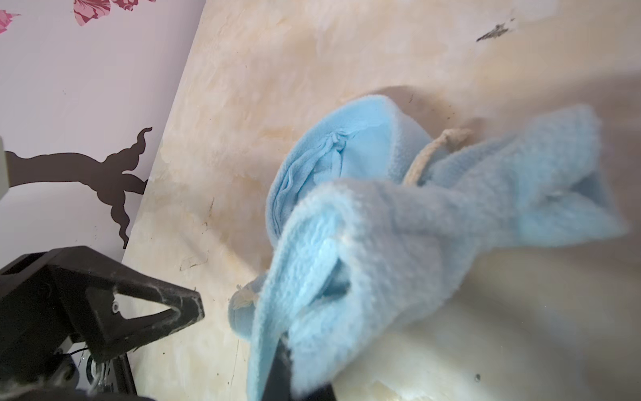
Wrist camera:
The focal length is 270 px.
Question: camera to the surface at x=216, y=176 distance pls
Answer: About 0.321 metres

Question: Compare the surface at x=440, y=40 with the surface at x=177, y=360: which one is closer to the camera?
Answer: The surface at x=440, y=40

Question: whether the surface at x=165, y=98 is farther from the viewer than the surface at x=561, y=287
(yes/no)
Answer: Yes

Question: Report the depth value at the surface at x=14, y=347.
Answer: About 0.111 metres

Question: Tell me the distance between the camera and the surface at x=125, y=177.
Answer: About 0.532 metres

